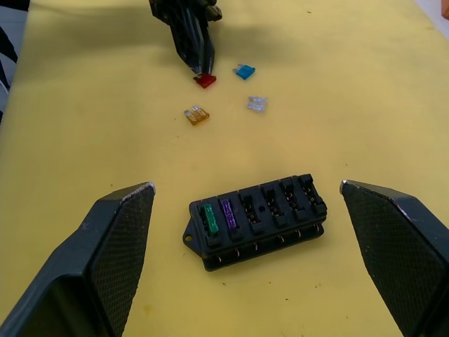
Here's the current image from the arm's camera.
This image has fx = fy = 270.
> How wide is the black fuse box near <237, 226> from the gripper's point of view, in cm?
4.7 centimeters
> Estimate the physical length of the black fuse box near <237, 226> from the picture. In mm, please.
103 millimeters
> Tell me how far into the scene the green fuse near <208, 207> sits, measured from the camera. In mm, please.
178 millimeters
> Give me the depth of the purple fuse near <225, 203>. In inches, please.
7.1 inches
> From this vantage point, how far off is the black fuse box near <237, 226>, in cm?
17.7 centimeters
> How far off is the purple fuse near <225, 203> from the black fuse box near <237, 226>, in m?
0.017 meters
